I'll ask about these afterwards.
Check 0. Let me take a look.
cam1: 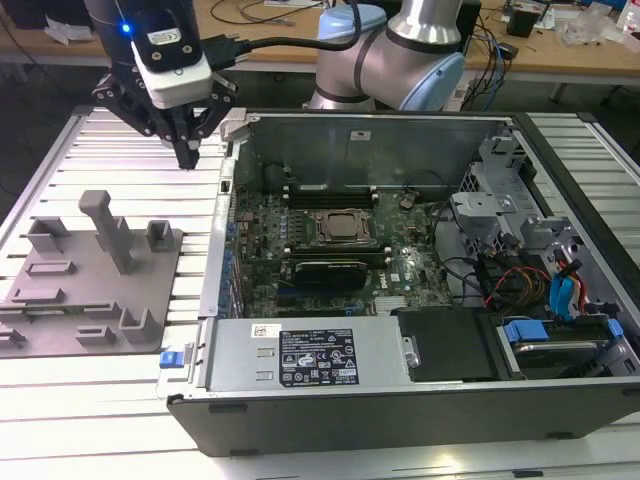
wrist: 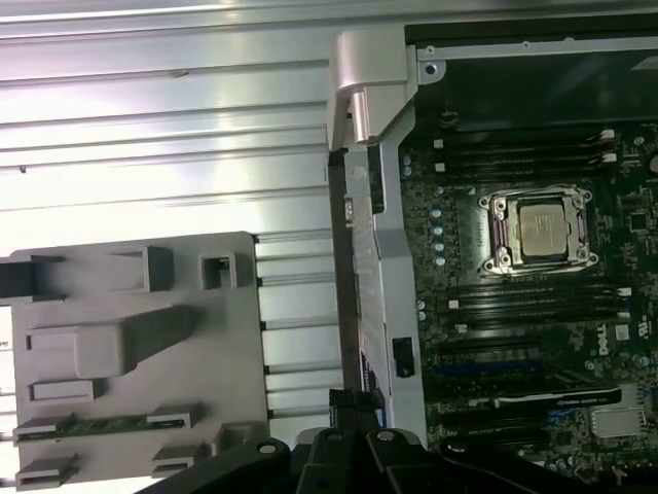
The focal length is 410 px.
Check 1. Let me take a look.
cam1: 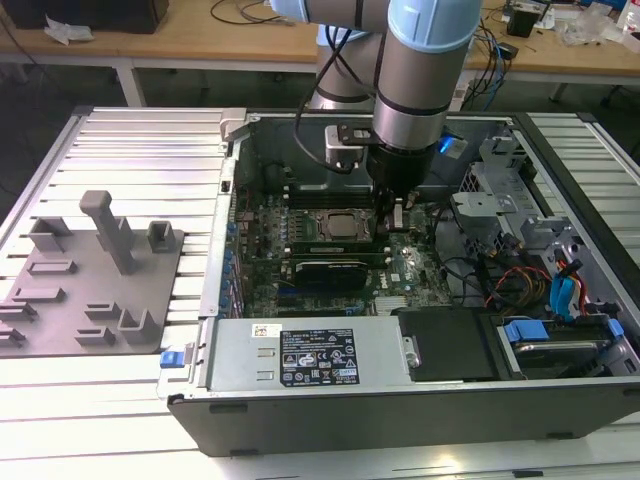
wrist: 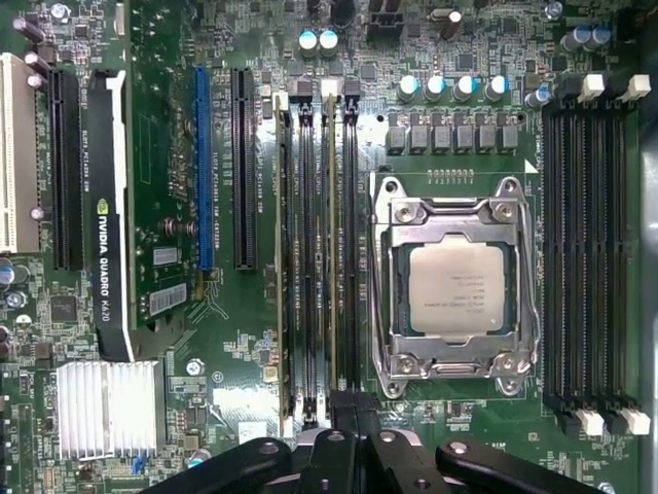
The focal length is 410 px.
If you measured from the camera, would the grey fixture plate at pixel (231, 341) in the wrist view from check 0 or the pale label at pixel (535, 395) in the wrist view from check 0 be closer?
the pale label
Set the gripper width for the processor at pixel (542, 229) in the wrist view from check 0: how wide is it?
4.0 centimeters
